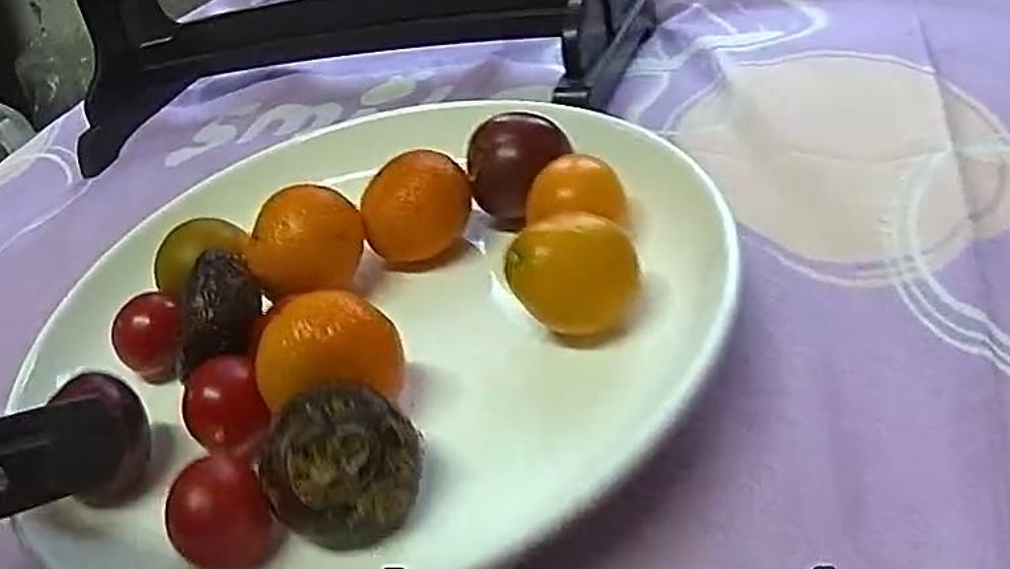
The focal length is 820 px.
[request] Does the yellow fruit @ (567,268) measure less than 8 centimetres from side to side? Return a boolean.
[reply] True
